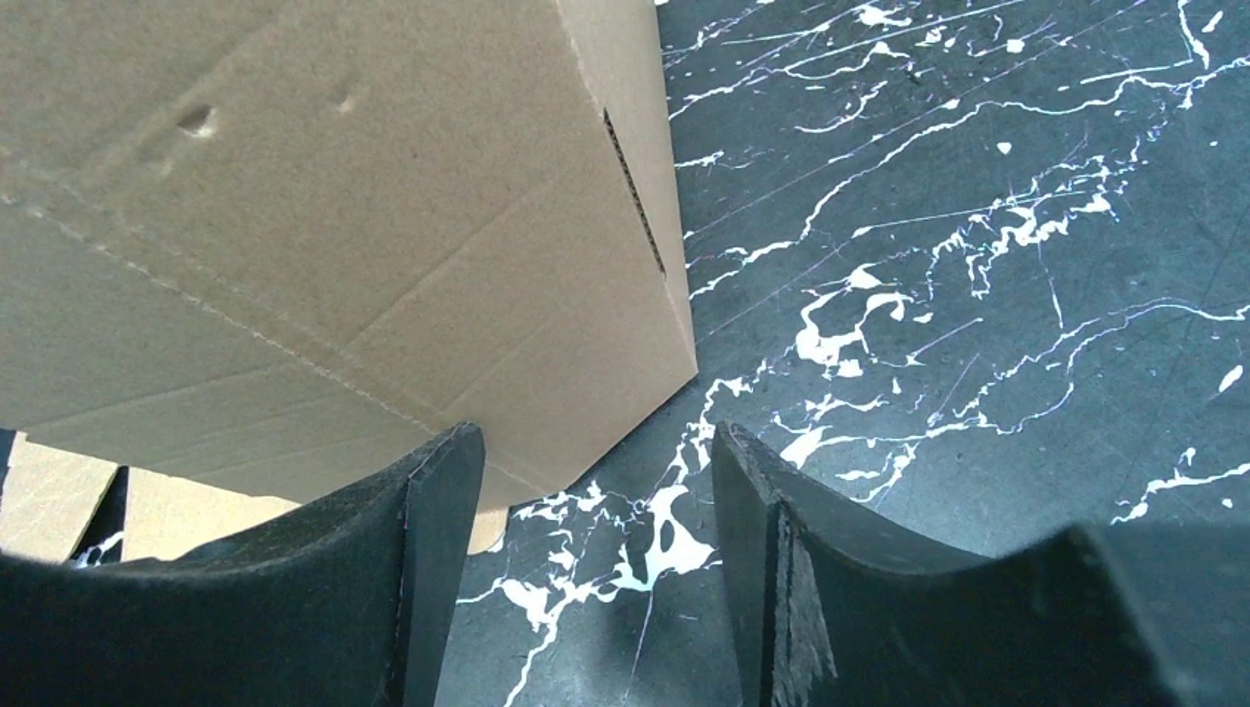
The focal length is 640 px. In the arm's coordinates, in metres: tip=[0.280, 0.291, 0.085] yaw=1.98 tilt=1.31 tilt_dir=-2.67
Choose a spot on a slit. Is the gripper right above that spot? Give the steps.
Slit: pixel (605, 109)
Where the gripper would land: (647, 499)
Error right in the picture ~ 0.017 m (as if seen from straight overhead; perspective puts the point's pixel left of the landing spot)
Error up in the picture ~ 0.042 m
Picture right, in the arm's axes = (cos(yaw), sin(yaw)) = (cos(1.98), sin(1.98)) = (-0.398, 0.917)
Picture up, in the arm's axes = (-sin(yaw), cos(yaw)) = (-0.917, -0.398)
Move = error right * picture right + error up * picture up = 0.017 * (-0.398, 0.917) + 0.042 * (-0.917, -0.398) = (-0.045, -0.001) m
Target = tip + move = (0.280, 0.291) + (-0.045, -0.001) = (0.235, 0.290) m
Length of the move = sqrt((-0.045)**2 + (-0.001)**2) = 0.045 m
Lined up (within 0.02 m)? 0.045 >= 0.02, so no
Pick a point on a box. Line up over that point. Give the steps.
Box: pixel (341, 227)
Where the gripper would land: (647, 499)
Error right in the picture ~ -0.021 m
Error up in the picture ~ 0.014 m
Picture right, in the arm's axes = (cos(yaw), sin(yaw)) = (cos(1.98), sin(1.98)) = (-0.398, 0.917)
Picture up, in the arm's axes = (-sin(yaw), cos(yaw)) = (-0.917, -0.398)
Move = error right * picture right + error up * picture up = -0.021 * (-0.398, 0.917) + 0.014 * (-0.917, -0.398) = (-0.004, -0.025) m
Target = tip + move = (0.280, 0.291) + (-0.004, -0.025) = (0.276, 0.266) m
Length of the move = sqrt((-0.004)**2 + (-0.025)**2) = 0.025 m
Lined up before moving (within 0.02 m)? 0.025 >= 0.02, so no
